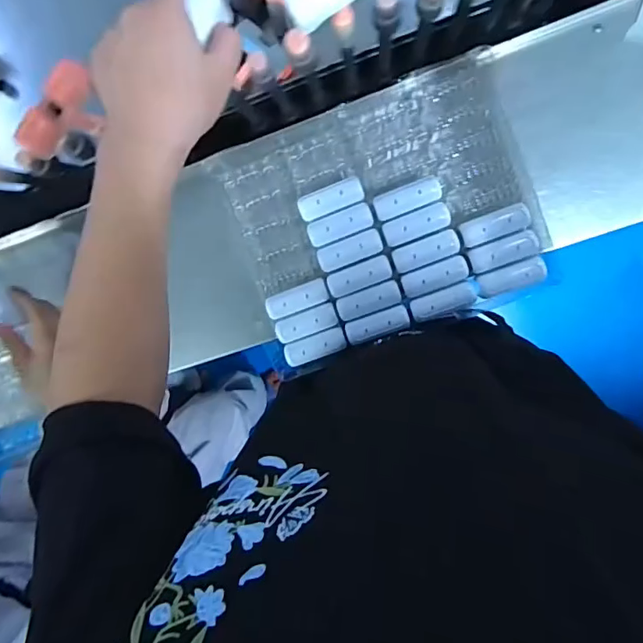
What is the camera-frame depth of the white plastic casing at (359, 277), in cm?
58.5
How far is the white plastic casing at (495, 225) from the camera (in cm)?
55.9
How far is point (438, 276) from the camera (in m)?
0.575
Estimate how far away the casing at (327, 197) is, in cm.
57.3
